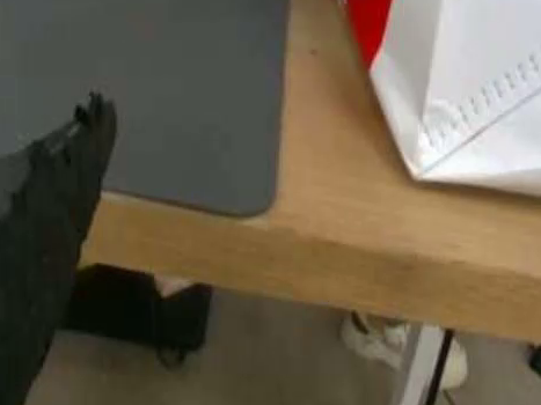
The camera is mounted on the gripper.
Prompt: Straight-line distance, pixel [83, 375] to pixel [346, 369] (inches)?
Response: roughly 21.9 inches

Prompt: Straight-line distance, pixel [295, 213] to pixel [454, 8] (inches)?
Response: roughly 3.3 inches

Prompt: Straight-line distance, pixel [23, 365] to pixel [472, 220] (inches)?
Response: roughly 6.6 inches

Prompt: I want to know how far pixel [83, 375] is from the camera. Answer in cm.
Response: Close to 114.7 centimeters.

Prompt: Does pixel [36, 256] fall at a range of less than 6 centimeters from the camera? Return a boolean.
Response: False

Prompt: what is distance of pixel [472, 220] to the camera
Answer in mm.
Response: The depth is 216 millimeters.

